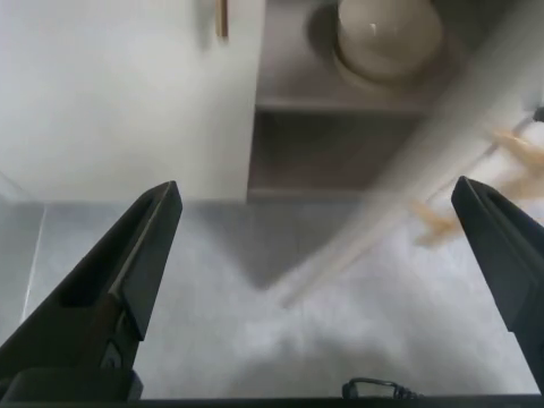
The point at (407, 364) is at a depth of 773mm.
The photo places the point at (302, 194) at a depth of 793mm.
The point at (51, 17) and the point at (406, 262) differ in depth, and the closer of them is the point at (51, 17).
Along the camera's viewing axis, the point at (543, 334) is 85mm out.
